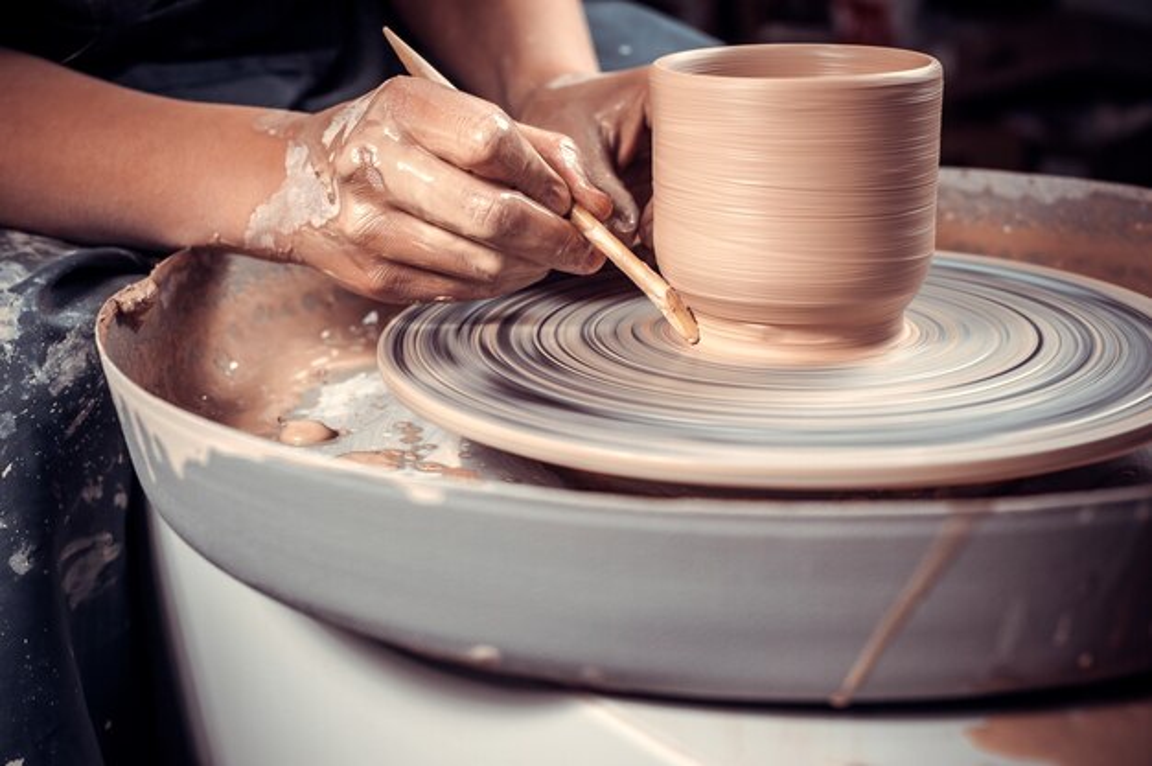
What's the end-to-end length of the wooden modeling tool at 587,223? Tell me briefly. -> Somewhere around 15.2 cm.
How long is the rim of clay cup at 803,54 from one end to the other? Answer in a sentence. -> It's about 10.3 cm long.
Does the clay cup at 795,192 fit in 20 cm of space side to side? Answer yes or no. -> Yes
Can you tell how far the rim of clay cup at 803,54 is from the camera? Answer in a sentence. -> Its depth is about 75.3 cm.
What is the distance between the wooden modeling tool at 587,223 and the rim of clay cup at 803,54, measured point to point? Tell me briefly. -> Best guess: 10.5 cm.
